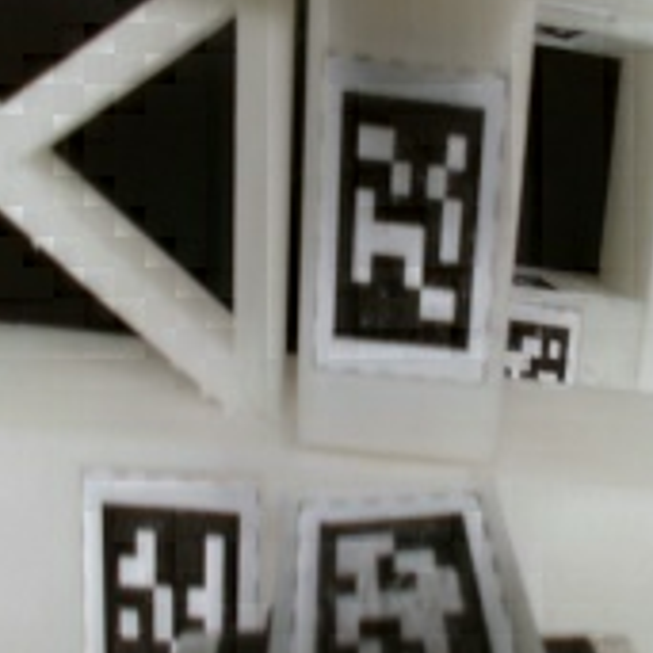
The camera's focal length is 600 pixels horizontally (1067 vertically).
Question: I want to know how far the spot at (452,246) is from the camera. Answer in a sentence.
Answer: The depth is 8.9 cm.

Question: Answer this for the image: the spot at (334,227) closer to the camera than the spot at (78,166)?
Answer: yep

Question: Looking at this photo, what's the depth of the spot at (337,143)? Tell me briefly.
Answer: Maybe 8.6 cm.

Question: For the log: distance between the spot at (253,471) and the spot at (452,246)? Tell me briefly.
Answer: Approximately 3.6 cm.

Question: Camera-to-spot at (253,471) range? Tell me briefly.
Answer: Roughly 9.3 cm.

